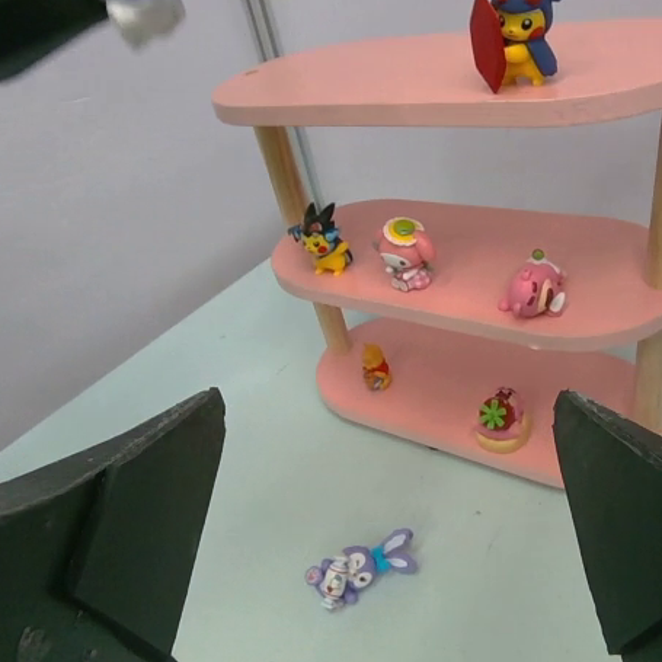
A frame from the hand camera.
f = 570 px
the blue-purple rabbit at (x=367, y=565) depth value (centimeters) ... 48.0
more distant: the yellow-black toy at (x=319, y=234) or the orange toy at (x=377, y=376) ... orange toy
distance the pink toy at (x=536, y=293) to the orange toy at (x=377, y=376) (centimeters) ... 26.0
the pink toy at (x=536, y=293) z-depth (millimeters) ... 403
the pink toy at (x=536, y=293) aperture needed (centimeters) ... 4.2
